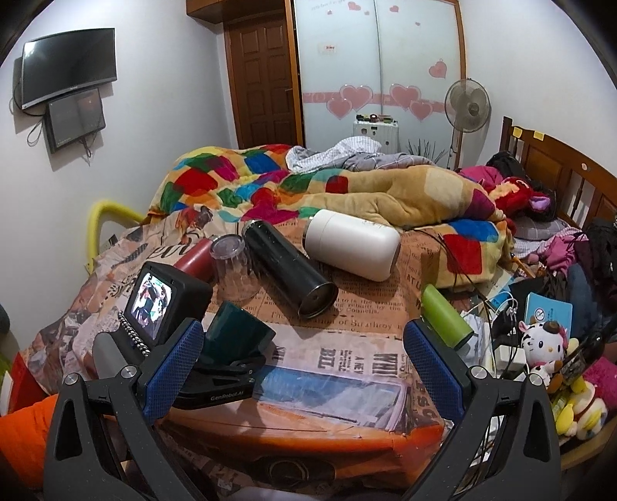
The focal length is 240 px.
1. Quick check: width of the white tumbler? A rough figure will do. Answer in a sentence.
For the white tumbler, the width is 8 centimeters.
2. Give me the range from the camera to the white tumbler. A rough figure will do. Answer in a sentence.
Looking through the camera, the white tumbler is about 33 centimeters away.
